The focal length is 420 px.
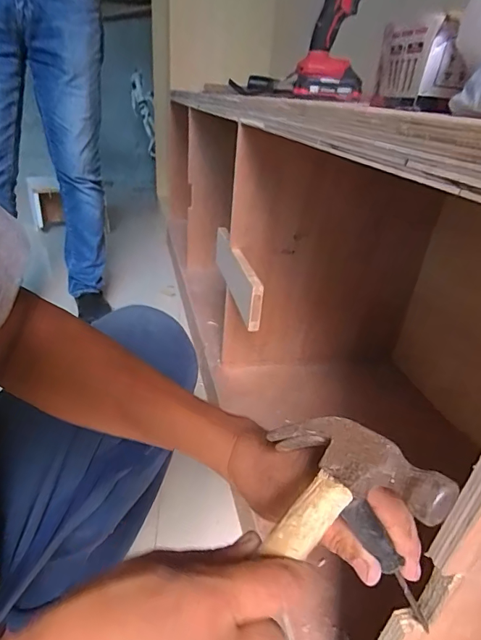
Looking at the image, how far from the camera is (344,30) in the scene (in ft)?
2.845

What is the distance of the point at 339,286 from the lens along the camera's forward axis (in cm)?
92.9

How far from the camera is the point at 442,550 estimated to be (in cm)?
27.2

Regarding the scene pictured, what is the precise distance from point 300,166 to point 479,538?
70.3cm

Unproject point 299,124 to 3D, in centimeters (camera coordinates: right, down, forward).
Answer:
(6.1, -20.9, 51.8)

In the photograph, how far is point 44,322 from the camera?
14.29 inches

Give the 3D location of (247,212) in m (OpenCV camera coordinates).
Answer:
(0.005, -0.201, 0.896)

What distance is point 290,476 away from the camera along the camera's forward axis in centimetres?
28.8

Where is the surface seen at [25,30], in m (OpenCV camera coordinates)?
(-0.502, -0.641, 1.031)

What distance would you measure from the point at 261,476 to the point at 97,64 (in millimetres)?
1212

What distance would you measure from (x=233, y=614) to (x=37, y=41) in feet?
4.103

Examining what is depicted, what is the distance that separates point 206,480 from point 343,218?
55.1 cm

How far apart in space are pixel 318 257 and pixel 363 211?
0.127m

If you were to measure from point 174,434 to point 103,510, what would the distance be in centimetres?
17.7

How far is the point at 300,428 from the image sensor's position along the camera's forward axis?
0.859 feet

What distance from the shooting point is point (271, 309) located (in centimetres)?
98.9

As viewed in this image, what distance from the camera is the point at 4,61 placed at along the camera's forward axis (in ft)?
3.376

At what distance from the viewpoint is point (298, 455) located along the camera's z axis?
0.956ft
